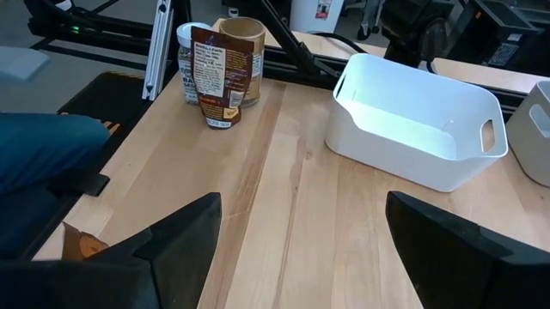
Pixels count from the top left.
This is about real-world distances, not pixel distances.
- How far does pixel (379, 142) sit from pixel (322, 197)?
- Around 0.094m.
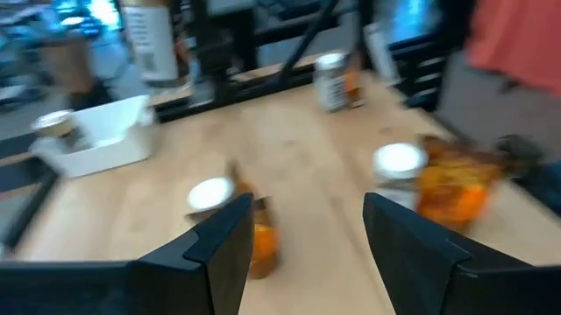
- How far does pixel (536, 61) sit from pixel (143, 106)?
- Around 2.379m.
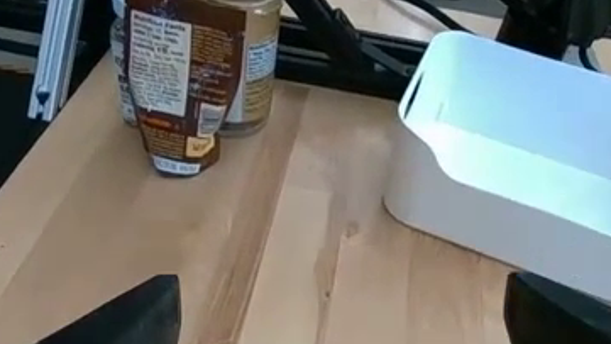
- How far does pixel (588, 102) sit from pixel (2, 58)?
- Around 1.930m.
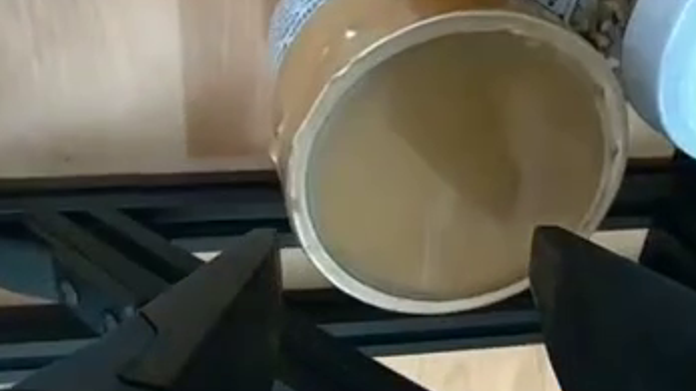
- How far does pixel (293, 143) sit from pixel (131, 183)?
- Around 0.127m.
